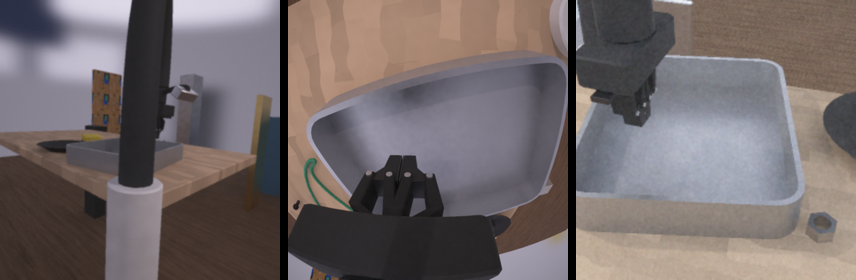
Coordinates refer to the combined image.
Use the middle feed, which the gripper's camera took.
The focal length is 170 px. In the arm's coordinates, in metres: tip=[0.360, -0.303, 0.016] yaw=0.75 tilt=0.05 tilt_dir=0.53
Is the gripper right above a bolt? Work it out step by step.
Bolt: at (296, 206)
Where the gripper would land: (407, 129)
Error right in the picture ≈ -0.273 m
Error up in the picture ≈ -0.186 m
Picture right, in the arm's axes = (cos(yaw), sin(yaw)) = (cos(0.75), sin(0.75)) = (0.732, 0.682)
Picture up, in the arm's axes = (-sin(yaw), cos(yaw)) = (-0.682, 0.732)
Move = error right × picture right + error up × picture up = -0.273 × (0.732, 0.682) + (-0.186) × (-0.682, 0.732) = (-0.073, -0.322) m
Goal = tip + move = (0.360, -0.303) + (-0.073, -0.322) = (0.287, -0.625) m
Distance to move = √((-0.073)² + (-0.322)²) = 0.330 m
Lined up (within 0.02 m)? 0.330 ≥ 0.02, so no
